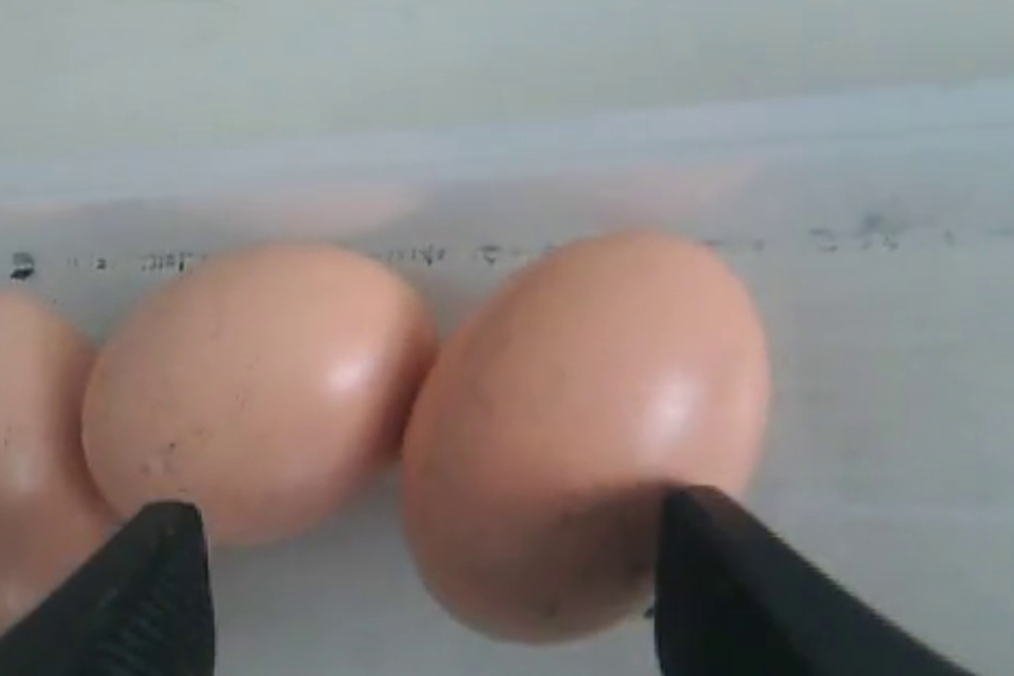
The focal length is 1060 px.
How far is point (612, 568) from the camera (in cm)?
12.6
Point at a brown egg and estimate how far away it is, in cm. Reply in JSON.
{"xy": [609, 382], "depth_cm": 12.3}
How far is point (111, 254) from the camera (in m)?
0.210
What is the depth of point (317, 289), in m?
0.146
